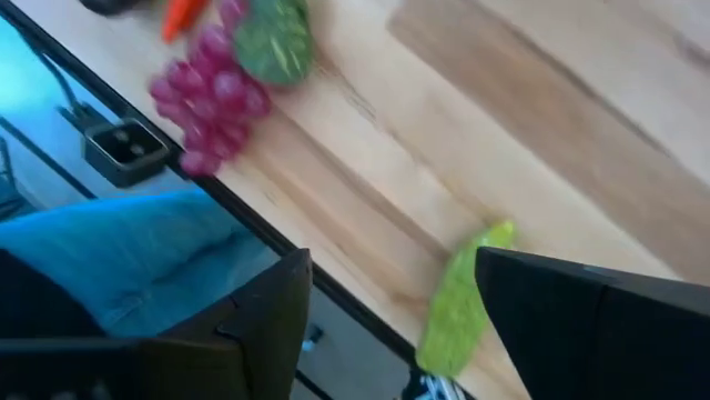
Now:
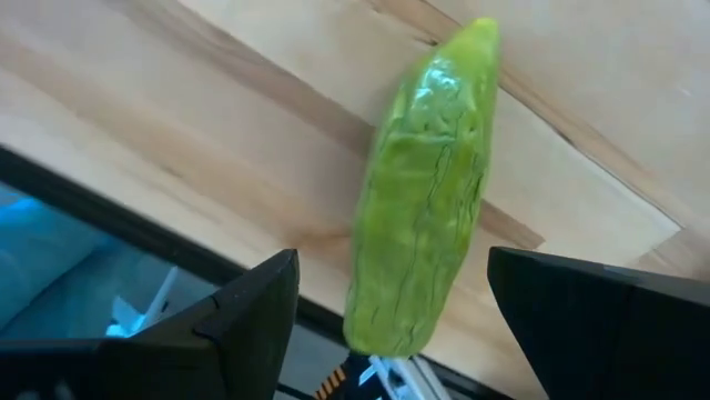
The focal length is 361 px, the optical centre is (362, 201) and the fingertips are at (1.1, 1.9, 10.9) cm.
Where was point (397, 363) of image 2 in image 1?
[443, 386]
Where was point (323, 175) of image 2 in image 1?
[420, 269]
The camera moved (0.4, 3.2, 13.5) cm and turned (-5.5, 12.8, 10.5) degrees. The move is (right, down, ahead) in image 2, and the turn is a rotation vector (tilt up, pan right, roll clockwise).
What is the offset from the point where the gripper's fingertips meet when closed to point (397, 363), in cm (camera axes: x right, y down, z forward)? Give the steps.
Match in image 1: (443, 386)
Lens distortion: small
Without the rotation = (443, 386) rotated by (5.5, -12.8, -10.5) degrees = (387, 330)
Shift in y = 330 - 363 = -33 px
Pixels from centre = 330 - 201 = 129 px
Depth = (focal length × move down - pixels from centre × move ahead) / shift = (361 × 3.2 - 129 × 13.5) / (-33) = (1155.2 - 1741.5) / (-33) = -586.3 / (-33) = 17.8 cm
Right of the camera = (x - centre x) × depth / focal length = (397 - 362) × 17.8 / 361 = 1.7 cm
Down from the camera = (y - centre y) × depth / focal length = (363 - 201) × 17.8 / 361 = 8.0 cm
Offset = (right, down, depth) - fingertips = (1.7, 8.0, 17.8) - (1.1, 1.9, 10.9) = (0.6, 6.1, 6.9) cm
Would the fingertips close on that exact spot? no
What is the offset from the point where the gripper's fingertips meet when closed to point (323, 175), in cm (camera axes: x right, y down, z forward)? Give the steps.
Match in image 1: (420, 269)
Lens distortion: small
Without the rotation = (420, 269) rotated by (5.5, -12.8, -10.5) degrees = (347, 229)
Shift in y = 229 - 175 = 54 px
Pixels from centre = 229 - 201 = 28 px
Depth = (focal length × move down - pixels from centre × move ahead) / shift = (361 × 3.2 - 28 × 13.5) / 54 = (1155.2 - 378) / 54 = 777.2 / 54 = 14.4 cm
Right of the camera = (x - centre x) × depth / focal length = (323 - 362) × 14.4 / 361 = -1.6 cm
Down from the camera = (y - centre y) × depth / focal length = (175 - 201) × 14.4 / 361 = -1.0 cm
Offset = (right, down, depth) - fingertips = (-1.6, -1.0, 14.4) - (1.1, 1.9, 10.9) = (-2.7, -2.9, 3.5) cm
Would the fingertips close on that exact spot? no
